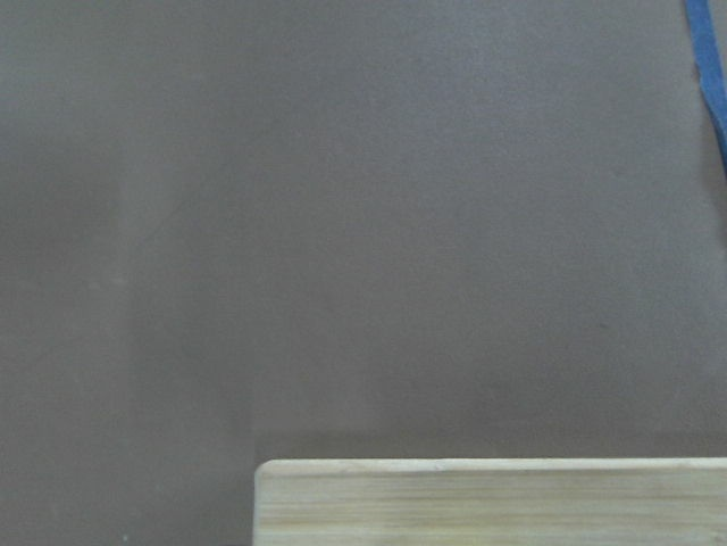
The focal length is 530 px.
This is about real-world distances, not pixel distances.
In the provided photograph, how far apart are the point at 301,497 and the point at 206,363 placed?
0.065m

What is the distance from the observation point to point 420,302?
208 millimetres

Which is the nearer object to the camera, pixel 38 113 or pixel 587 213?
pixel 587 213

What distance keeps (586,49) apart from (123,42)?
210 millimetres

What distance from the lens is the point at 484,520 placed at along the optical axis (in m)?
0.176

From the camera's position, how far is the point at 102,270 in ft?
0.732

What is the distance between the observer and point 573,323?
20.1 centimetres

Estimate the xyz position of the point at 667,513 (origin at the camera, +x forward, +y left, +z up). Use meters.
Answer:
(0.172, -0.099, -0.079)

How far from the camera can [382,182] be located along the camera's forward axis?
220mm

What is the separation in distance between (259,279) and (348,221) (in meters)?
0.044

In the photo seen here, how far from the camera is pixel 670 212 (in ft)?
0.678

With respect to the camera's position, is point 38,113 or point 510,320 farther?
point 38,113

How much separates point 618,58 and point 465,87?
0.215 feet

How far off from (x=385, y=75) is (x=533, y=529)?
0.186 meters

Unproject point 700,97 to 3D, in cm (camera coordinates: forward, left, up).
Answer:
(21.5, -13.8, 7.2)

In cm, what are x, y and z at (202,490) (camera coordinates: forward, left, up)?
(20.0, 6.2, -8.4)

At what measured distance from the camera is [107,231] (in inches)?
8.92

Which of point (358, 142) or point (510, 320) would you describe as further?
point (358, 142)

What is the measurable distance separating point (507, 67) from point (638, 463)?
0.535 ft

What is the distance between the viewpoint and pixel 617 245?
0.676ft

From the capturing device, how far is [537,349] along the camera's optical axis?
0.657 ft
